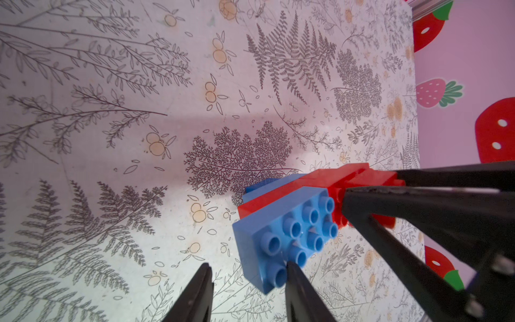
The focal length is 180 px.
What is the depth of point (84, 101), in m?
0.12
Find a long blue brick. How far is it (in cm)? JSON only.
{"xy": [288, 230], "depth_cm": 8.7}
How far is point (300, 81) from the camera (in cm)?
22.5
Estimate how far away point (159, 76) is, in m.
0.14
